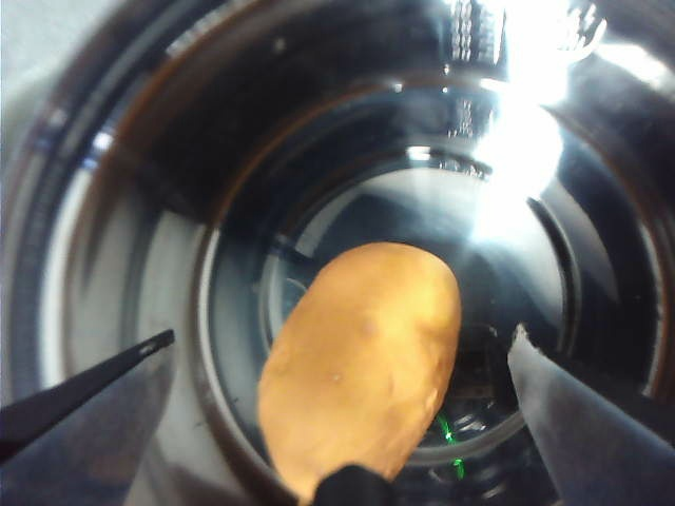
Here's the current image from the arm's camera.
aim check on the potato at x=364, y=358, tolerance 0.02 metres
yes
